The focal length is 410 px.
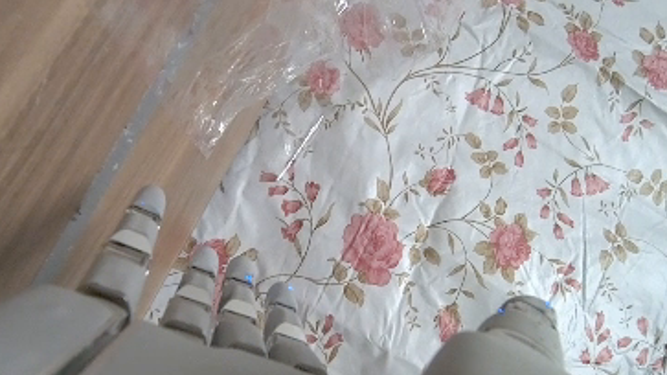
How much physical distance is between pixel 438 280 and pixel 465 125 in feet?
0.65

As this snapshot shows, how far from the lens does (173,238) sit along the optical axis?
14.98 inches

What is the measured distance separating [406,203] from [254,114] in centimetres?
21.9

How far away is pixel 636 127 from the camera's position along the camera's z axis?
0.64 m

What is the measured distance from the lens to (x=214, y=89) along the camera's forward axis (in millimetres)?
296

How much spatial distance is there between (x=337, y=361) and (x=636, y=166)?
1.616 feet

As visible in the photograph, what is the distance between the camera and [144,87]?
199 millimetres

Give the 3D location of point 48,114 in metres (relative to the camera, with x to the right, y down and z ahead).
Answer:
(-0.102, -0.024, 0.141)

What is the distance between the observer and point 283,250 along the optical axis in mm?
506

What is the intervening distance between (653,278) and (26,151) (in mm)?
712

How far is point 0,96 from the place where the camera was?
118 mm

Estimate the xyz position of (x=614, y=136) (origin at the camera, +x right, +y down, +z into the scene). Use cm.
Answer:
(38.6, -5.8, 63.3)

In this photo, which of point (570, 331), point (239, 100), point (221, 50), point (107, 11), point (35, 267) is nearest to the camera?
point (107, 11)

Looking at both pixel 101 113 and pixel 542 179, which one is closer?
pixel 101 113

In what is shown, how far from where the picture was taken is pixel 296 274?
1.645ft

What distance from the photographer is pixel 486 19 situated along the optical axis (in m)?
0.62

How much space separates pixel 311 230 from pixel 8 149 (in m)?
0.40

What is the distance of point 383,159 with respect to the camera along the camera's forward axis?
55.2 centimetres

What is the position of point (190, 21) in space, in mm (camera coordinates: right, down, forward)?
(-75, -78, 217)

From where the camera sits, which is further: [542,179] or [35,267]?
[542,179]

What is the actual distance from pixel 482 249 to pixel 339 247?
0.614 feet

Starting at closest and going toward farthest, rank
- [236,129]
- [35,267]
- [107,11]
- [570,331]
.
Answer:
[107,11]
[35,267]
[236,129]
[570,331]

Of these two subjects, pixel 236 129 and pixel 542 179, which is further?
pixel 542 179
